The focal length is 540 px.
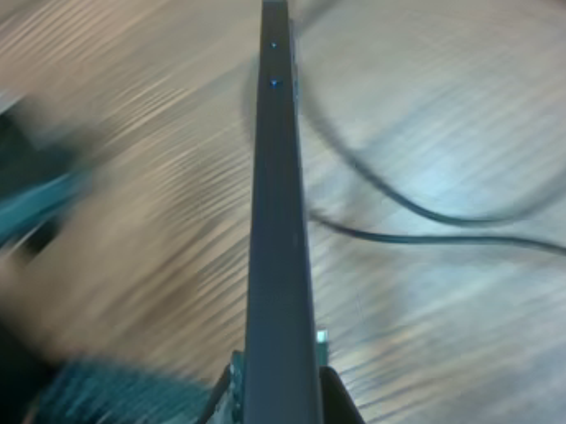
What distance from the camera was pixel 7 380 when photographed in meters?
0.188

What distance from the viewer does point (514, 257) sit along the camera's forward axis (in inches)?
12.54

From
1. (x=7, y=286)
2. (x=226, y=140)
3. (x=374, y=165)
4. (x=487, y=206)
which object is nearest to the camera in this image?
(x=487, y=206)

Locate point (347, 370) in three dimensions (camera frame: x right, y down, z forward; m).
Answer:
(0.040, 0.098, 0.332)

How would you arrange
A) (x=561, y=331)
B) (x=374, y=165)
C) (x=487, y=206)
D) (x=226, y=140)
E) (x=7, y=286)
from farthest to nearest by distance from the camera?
(x=7, y=286) > (x=226, y=140) > (x=374, y=165) > (x=487, y=206) > (x=561, y=331)

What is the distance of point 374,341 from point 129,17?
0.314m

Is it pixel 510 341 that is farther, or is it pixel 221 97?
pixel 221 97

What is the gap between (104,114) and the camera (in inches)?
16.43

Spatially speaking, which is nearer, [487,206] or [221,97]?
[487,206]

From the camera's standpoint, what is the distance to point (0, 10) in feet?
1.527

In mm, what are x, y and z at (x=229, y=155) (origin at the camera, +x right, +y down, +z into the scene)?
(-38, -41, 382)

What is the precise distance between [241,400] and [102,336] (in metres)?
0.339

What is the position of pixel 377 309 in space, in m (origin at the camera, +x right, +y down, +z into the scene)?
(0.059, 0.061, 0.334)

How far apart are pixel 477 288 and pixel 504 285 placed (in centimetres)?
1.5

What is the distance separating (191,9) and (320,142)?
155 millimetres

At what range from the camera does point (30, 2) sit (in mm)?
461

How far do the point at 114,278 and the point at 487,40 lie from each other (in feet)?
1.005

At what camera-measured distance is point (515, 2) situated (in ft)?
1.140

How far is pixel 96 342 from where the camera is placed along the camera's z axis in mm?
381

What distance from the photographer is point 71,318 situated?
0.390 m

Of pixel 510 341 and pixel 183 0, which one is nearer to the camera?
pixel 510 341

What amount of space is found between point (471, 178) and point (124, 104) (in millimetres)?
262

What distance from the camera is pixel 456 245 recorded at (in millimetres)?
329
